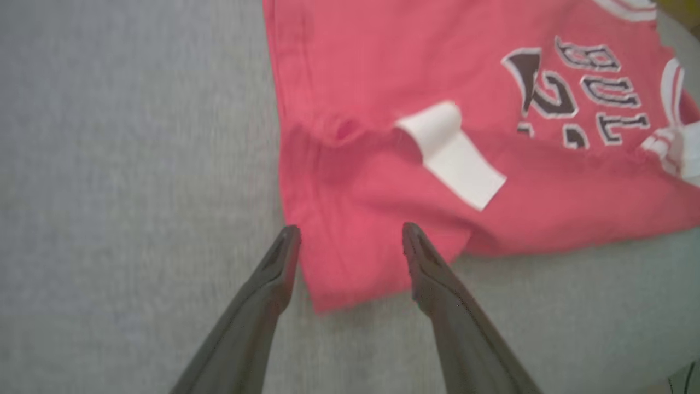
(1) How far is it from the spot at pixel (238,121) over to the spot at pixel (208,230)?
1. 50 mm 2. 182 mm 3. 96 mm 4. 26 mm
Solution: 1
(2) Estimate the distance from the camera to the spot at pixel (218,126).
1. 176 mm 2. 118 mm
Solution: 2
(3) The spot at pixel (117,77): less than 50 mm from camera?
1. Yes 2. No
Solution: 2
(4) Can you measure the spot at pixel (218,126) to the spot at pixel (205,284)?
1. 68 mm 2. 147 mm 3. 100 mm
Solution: 1
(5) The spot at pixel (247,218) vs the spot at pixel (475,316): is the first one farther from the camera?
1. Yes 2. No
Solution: 1
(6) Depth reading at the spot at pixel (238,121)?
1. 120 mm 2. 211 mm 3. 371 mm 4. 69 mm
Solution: 1
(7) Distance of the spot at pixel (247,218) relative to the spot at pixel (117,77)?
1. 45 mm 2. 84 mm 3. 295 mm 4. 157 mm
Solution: 2
